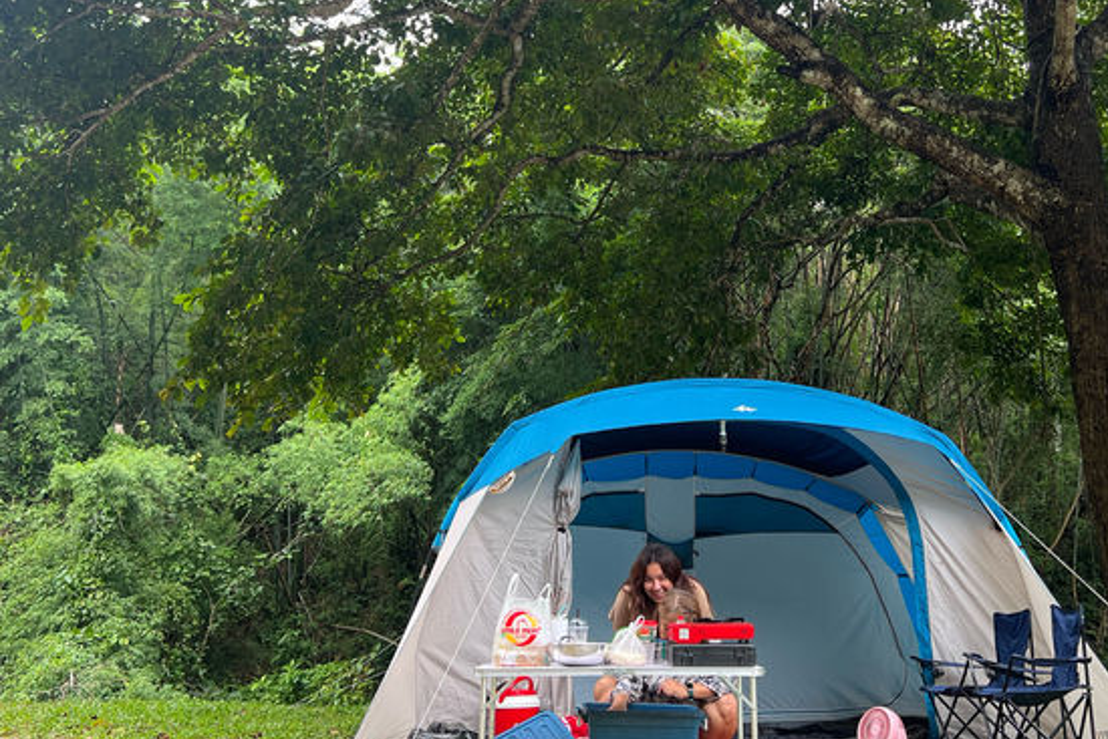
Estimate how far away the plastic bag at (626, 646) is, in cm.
473.4
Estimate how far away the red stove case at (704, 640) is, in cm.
460.9
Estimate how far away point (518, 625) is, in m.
4.832
